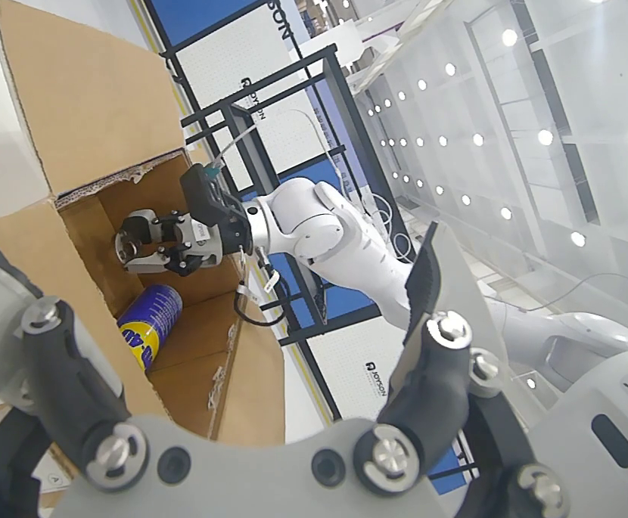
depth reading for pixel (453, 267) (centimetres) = 11
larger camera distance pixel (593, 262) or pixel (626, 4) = pixel (593, 262)
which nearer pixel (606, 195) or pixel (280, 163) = pixel (280, 163)
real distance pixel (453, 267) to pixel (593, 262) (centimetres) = 625
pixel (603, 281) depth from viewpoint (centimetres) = 510
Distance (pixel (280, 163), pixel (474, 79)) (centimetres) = 363
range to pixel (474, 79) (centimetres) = 512
